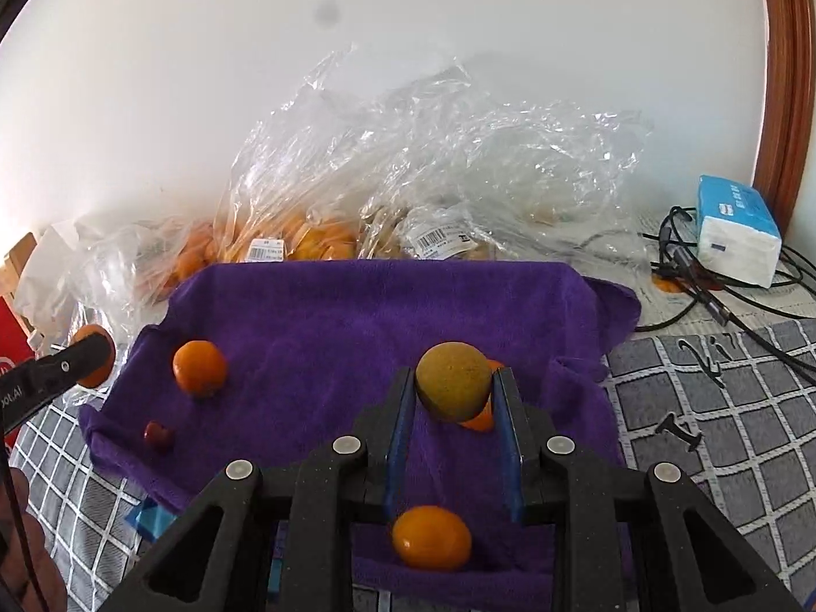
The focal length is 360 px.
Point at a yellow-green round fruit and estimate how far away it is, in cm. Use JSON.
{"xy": [454, 382], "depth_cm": 11.2}
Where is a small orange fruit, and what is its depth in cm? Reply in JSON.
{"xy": [432, 538], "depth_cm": 11.5}
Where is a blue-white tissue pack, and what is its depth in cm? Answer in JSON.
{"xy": [736, 234], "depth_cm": 24.8}
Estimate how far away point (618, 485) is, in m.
0.07
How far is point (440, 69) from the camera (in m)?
0.31
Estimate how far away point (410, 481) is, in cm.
16.1
